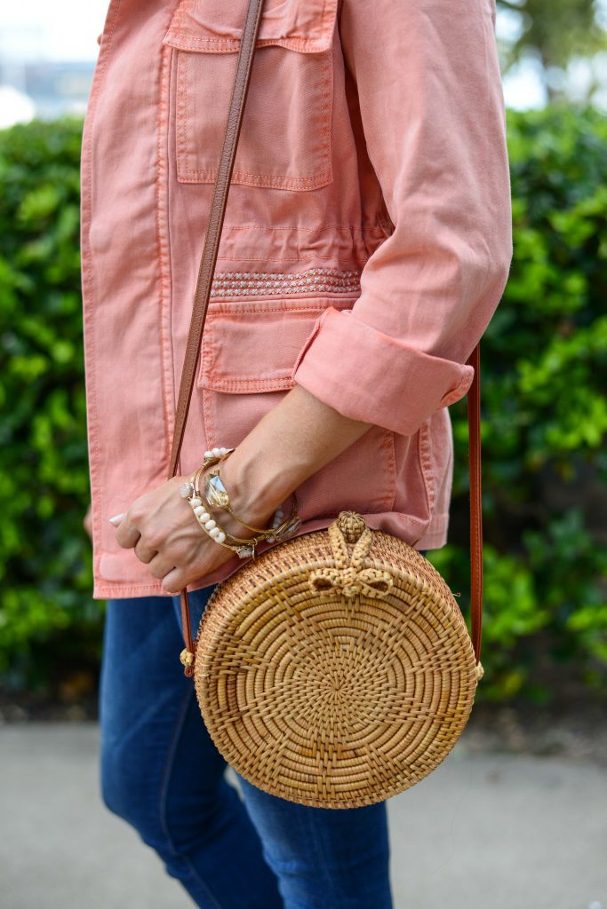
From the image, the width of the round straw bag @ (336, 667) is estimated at twenty centimetres.
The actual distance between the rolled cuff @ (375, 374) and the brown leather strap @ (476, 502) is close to twenty-two centimetres.
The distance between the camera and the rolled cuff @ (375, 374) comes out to ninety-seven centimetres.
